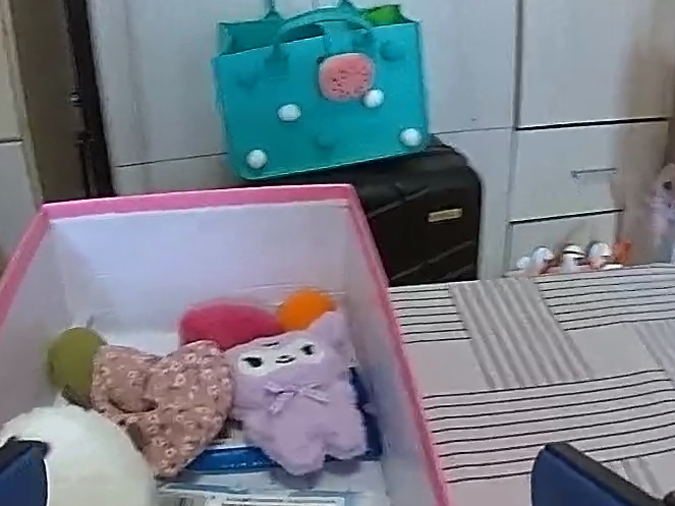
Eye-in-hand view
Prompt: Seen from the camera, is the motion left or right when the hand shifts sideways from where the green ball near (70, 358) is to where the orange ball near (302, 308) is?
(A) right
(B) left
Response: A

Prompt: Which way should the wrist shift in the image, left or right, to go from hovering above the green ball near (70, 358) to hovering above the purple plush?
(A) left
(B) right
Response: B

